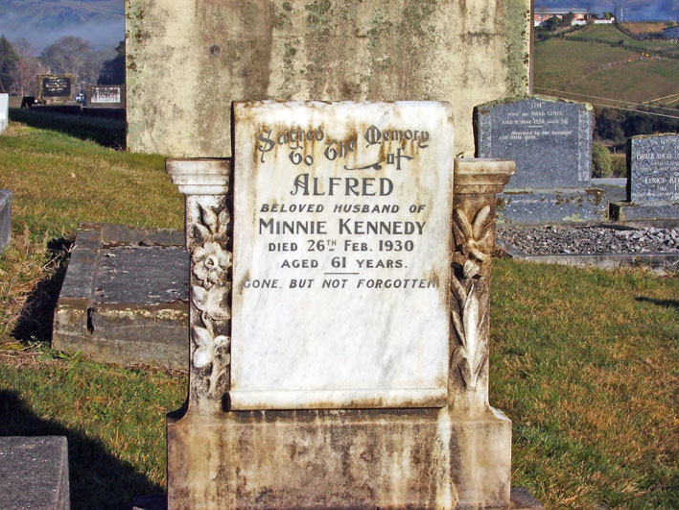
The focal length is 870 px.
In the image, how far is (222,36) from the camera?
15522 mm

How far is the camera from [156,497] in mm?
3427

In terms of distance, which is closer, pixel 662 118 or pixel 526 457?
pixel 526 457

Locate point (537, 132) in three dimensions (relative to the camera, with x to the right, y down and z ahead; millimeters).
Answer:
(2847, -1765, 12486)

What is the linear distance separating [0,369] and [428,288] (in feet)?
9.85

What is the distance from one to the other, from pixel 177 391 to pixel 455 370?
7.37 feet

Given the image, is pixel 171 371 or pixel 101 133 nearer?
pixel 171 371

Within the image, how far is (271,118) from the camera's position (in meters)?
3.19

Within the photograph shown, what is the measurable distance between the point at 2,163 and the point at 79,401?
7.43 m

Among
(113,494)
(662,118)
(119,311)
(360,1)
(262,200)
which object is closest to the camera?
(262,200)

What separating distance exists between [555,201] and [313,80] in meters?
5.55

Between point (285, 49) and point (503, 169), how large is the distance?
12947mm

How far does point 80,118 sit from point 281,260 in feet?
77.4

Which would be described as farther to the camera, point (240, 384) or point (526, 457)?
point (526, 457)

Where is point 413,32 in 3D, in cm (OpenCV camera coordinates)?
(136, -408, 1591)

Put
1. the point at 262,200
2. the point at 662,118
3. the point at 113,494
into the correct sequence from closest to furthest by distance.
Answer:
1. the point at 262,200
2. the point at 113,494
3. the point at 662,118

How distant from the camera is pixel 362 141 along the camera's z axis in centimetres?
324

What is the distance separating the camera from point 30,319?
596 cm

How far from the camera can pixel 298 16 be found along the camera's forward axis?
51.2ft

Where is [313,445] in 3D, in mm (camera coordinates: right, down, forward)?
(-100, 718, 3285)

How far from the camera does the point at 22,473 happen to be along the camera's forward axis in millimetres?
2894

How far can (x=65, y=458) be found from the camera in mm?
3083

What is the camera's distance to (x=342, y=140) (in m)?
3.23
